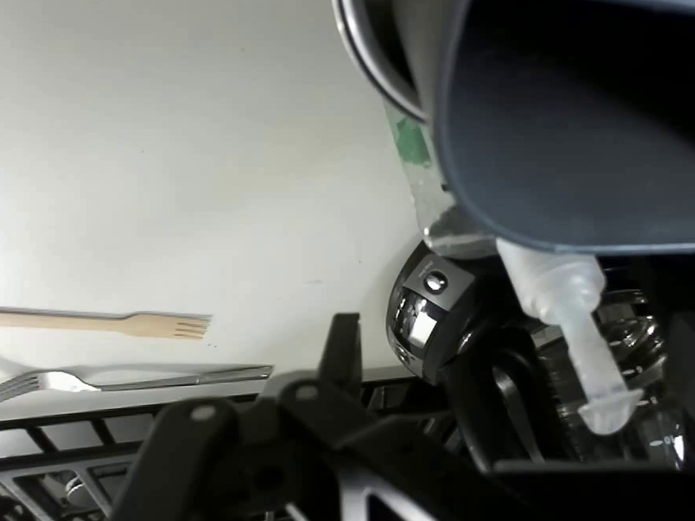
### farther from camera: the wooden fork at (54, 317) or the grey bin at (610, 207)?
the wooden fork

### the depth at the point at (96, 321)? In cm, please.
Looks like 38 centimetres.

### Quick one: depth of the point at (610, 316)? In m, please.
The depth is 0.34 metres.

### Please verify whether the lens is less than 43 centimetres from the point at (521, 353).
yes

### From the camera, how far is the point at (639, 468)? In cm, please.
It's about 9 centimetres away.

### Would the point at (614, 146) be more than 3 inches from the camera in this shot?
yes

